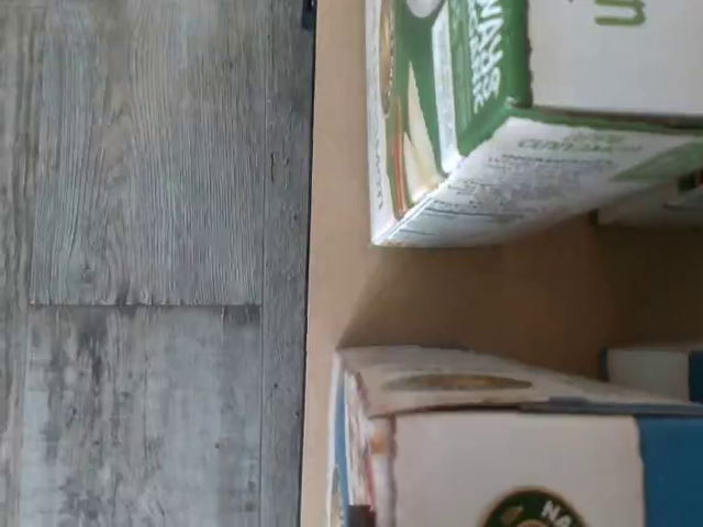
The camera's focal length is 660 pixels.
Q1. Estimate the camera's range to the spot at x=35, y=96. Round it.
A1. 40 cm

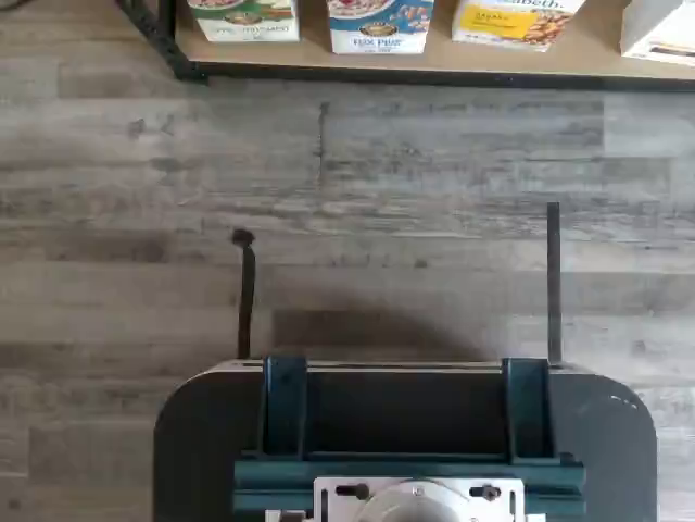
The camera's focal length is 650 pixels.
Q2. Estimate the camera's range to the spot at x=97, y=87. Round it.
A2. 101 cm

